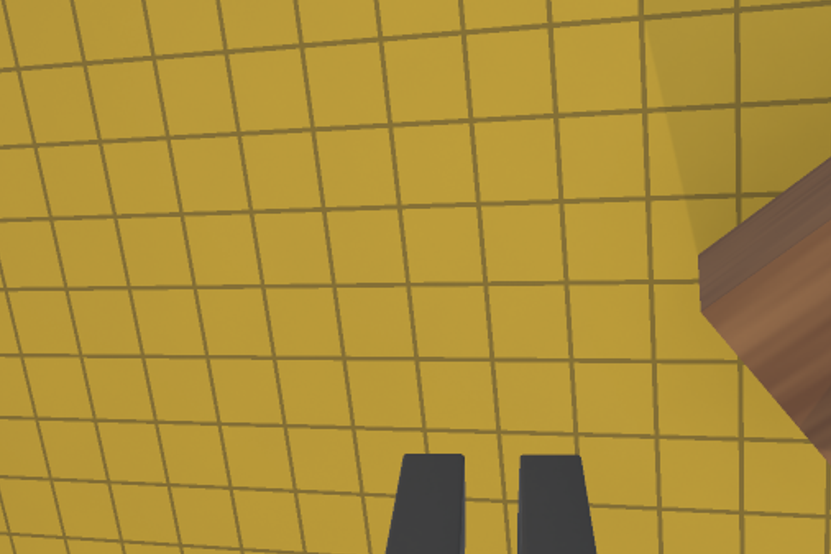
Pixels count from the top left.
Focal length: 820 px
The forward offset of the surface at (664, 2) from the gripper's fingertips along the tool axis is 90 millimeters.
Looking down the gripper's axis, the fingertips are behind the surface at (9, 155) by 111 millimeters.
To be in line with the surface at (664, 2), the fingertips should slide 35 millimeters right.
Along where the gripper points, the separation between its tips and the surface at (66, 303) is 97 millimeters.
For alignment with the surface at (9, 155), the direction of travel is left.
